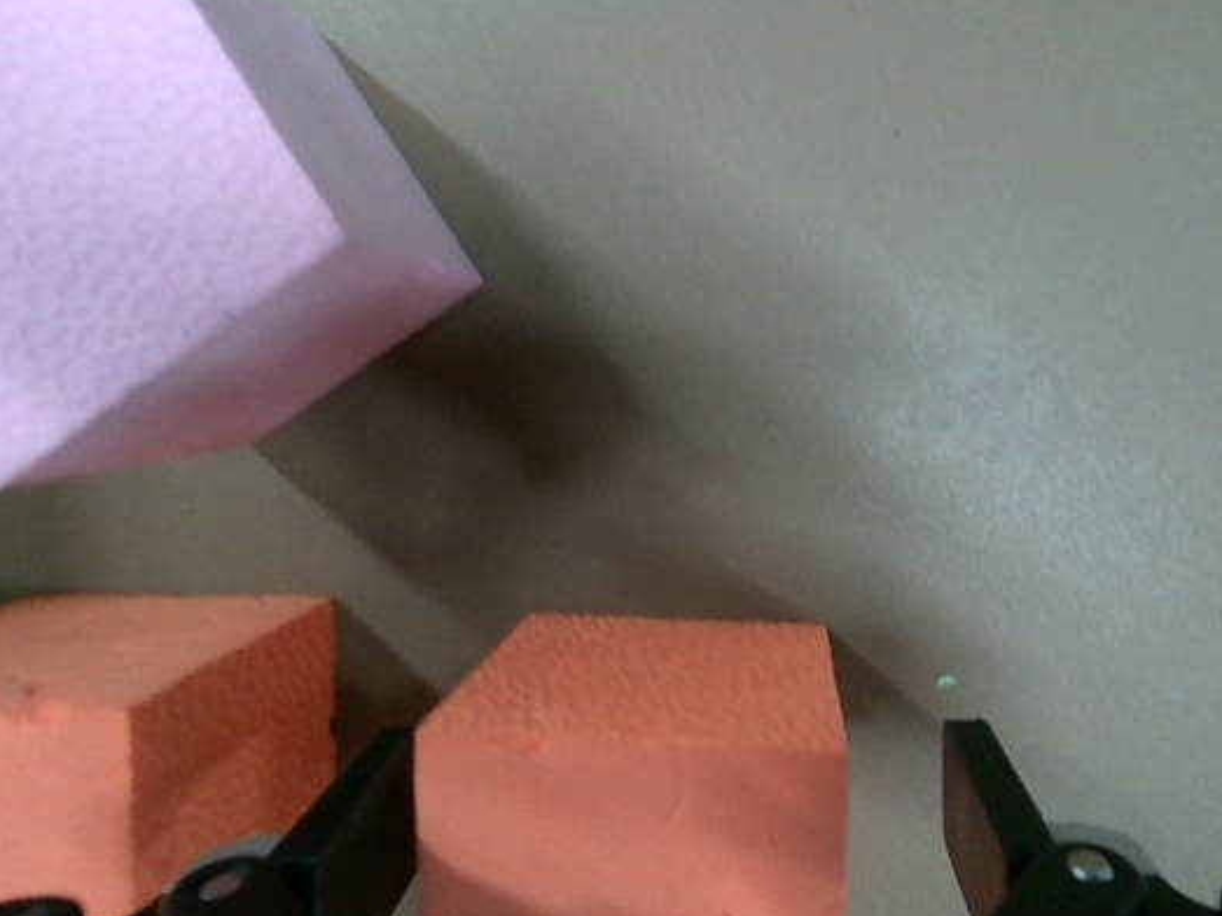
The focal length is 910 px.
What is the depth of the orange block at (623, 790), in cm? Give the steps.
Real size ≈ 5.9 cm
Endpoints: (417, 790), (844, 790)
Size in the image = 844 − 417 = 427 px
Depth = focal length × real size ÷ size in the image = 910 × 5.9 ÷ 427 = 12.6 cm
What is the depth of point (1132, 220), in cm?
17.4
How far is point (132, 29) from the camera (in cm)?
11.6
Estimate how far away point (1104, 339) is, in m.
0.176
